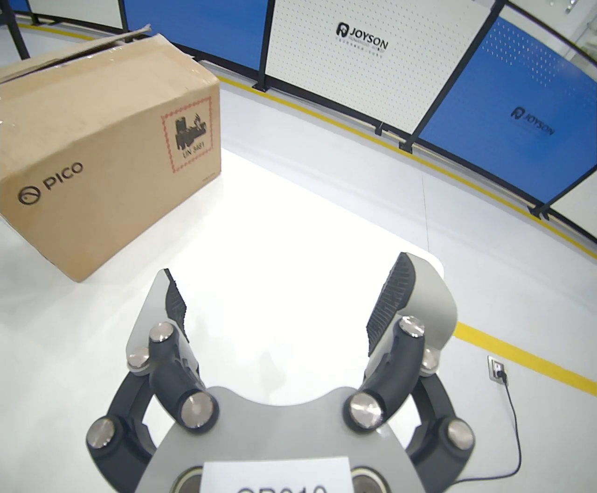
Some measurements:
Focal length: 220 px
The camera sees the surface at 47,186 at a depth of 198 mm.
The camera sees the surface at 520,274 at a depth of 1422 mm.
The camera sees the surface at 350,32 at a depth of 1642 mm.
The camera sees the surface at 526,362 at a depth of 1042 mm.
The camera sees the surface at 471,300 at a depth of 1196 mm.
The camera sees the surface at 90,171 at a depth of 228 mm.
